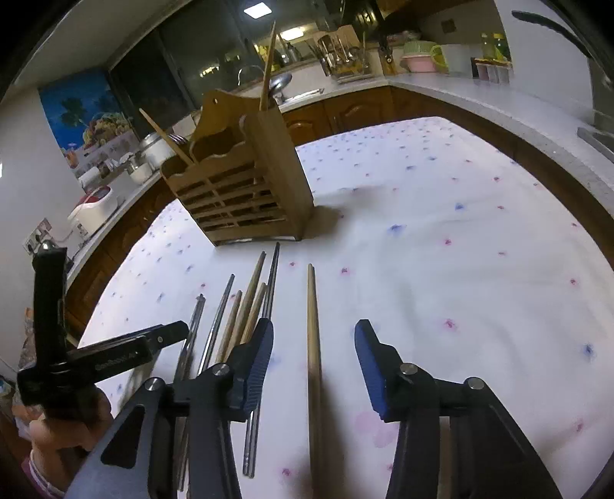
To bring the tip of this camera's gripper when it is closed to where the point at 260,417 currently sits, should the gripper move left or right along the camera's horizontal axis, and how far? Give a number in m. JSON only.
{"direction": "left", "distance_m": 0.036}

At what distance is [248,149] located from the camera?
181mm

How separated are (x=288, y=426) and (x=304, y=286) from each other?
0.114 meters

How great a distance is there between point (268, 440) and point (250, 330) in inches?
3.65

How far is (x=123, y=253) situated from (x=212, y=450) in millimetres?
1278

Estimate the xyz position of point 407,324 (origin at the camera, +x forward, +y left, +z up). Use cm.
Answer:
(14.4, -6.3, -4.0)

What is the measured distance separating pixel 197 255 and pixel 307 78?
5.206 ft

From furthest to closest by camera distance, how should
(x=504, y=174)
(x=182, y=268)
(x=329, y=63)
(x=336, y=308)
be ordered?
(x=329, y=63), (x=182, y=268), (x=504, y=174), (x=336, y=308)

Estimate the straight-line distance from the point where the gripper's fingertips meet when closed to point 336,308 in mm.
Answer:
48

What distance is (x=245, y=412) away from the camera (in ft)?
0.214

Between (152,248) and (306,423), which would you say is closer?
(306,423)

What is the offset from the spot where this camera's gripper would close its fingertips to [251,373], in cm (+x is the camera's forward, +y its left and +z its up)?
(-5.0, 2.4, -0.4)

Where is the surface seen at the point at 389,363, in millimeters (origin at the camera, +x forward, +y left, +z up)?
(81, -29, -38)

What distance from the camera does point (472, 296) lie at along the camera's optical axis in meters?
0.136

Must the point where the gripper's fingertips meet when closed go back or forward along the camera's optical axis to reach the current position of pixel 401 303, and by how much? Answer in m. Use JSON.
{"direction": "forward", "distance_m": 0.027}

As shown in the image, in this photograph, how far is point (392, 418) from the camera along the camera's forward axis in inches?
2.47

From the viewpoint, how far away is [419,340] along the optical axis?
133 millimetres

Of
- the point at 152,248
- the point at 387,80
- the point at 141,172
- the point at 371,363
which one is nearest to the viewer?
the point at 371,363

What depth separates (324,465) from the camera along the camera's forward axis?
9.8 cm

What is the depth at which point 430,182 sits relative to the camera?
0.784 ft

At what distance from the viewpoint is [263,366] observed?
0.321 feet

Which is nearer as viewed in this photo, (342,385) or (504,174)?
(342,385)

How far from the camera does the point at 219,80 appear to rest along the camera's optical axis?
138.6 cm

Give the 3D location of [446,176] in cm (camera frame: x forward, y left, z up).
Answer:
(23.7, -16.2, 10.5)

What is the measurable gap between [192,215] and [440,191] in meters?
0.299

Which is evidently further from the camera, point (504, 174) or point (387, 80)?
point (387, 80)

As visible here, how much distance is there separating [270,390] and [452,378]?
0.118 metres
